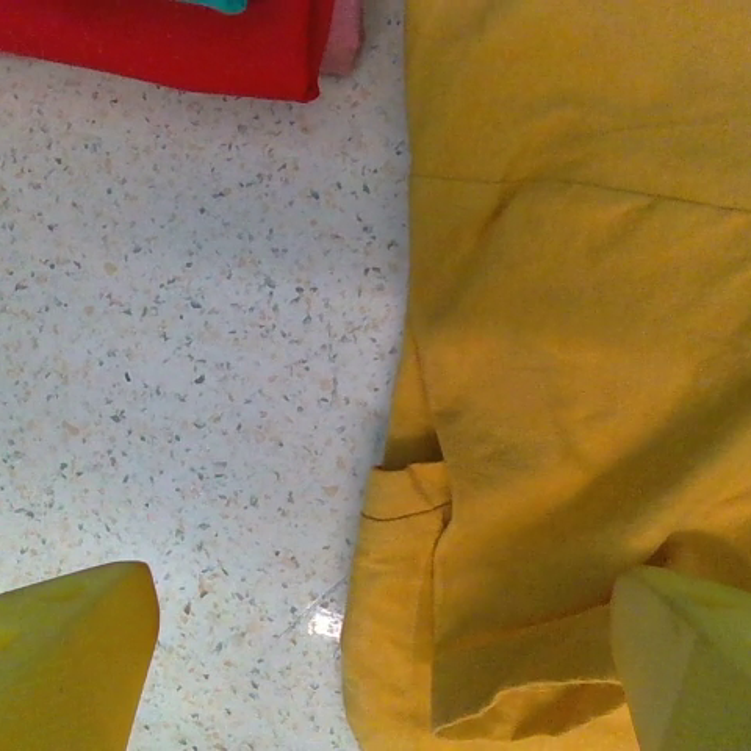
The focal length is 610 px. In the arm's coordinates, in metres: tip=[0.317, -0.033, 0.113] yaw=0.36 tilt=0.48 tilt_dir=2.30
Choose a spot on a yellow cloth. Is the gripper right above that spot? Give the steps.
Yellow cloth: at (623, 313)
Spot straight below the gripper: (439, 482)
Gap right in the picture ~ 0.053 m
Gap up in the picture ~ 0.050 m
Picture right, in the arm's axes = (cos(yaw), sin(yaw)) = (cos(0.36), sin(0.36)) = (0.936, 0.352)
Picture up, in the arm's axes = (-sin(yaw), cos(yaw)) = (-0.352, 0.936)
Move = gap right * picture right + gap up * picture up = 0.053 * (0.936, 0.352) + 0.050 * (-0.352, 0.936) = (0.032, 0.065) m
Goal = tip + move = (0.317, -0.033) + (0.032, 0.065) = (0.349, 0.032) m
Distance to move = sqrt(0.032**2 + 0.065**2) = 0.072 m
Lined up (within 0.02 m)? 0.072 >= 0.02, so no
